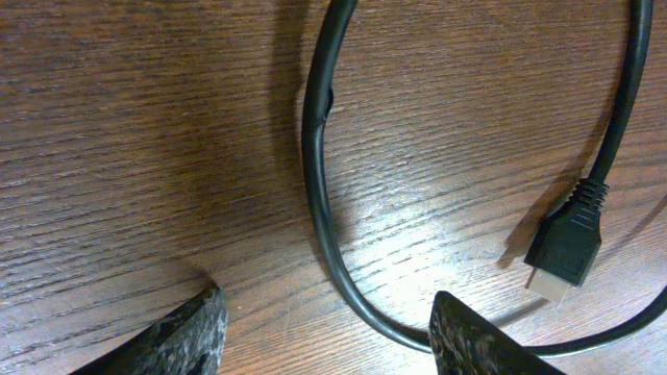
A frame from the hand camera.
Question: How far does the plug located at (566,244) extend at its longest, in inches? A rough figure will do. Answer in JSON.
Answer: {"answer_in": 2}

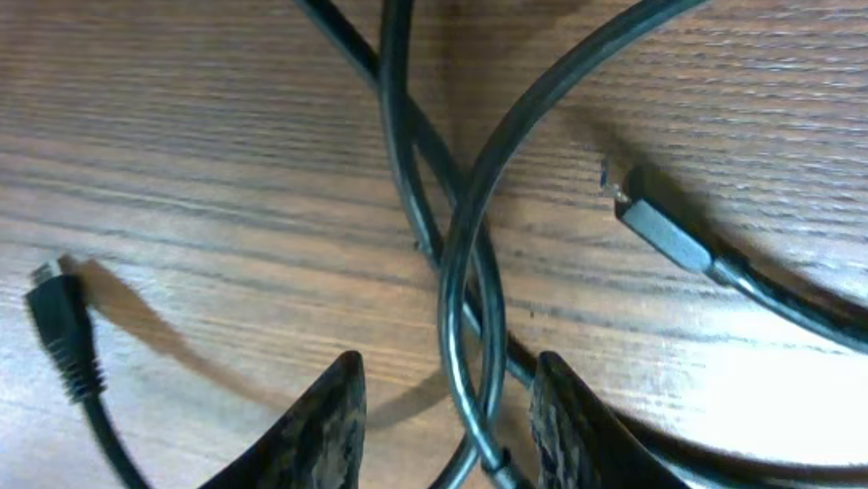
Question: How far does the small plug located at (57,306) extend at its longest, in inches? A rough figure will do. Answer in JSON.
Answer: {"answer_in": 2}

